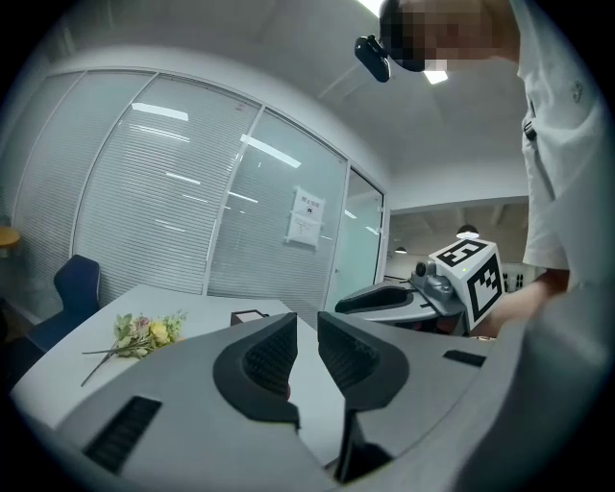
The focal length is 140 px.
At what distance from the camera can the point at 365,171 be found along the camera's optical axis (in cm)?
176.9

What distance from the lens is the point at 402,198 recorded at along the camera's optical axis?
1.96m

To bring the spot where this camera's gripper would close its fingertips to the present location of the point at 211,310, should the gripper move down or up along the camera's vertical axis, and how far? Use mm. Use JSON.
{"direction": "down", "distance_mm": 307}

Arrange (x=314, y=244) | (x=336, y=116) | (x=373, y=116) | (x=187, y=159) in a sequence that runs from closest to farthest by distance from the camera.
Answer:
(x=187, y=159)
(x=314, y=244)
(x=336, y=116)
(x=373, y=116)

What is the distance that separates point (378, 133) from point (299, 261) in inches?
98.36

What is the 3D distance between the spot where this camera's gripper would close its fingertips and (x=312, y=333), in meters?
0.72

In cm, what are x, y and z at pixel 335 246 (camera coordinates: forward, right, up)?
(146.4, 29.8, -2.2)

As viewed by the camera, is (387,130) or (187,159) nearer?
(187,159)

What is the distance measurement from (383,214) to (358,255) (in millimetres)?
835

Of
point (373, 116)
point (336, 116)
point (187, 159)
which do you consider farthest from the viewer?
point (373, 116)

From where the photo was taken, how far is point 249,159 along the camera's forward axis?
985 millimetres

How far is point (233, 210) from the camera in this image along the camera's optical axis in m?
0.94

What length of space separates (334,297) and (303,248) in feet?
2.37

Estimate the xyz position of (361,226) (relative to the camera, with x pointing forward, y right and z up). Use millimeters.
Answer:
(1797, 712, 233)

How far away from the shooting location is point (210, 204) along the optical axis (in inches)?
33.77

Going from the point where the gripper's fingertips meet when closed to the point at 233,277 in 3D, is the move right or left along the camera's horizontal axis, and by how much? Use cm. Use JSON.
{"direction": "left", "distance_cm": 52.9}

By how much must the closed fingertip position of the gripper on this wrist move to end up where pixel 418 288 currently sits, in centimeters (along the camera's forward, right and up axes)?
(4.2, 13.2, -0.3)

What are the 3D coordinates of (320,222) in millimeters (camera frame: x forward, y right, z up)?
(1358, 131, 208)

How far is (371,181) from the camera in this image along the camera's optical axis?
1.84 m

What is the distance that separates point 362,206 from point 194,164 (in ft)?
6.01

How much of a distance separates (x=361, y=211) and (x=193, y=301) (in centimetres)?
191.8

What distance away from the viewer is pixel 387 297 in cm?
17.8

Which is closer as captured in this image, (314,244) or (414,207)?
(314,244)

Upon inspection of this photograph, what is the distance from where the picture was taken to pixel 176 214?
2.416 feet

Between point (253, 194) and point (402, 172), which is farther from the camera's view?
point (402, 172)

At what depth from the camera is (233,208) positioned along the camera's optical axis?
94.6 centimetres

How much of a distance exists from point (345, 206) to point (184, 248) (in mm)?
1500
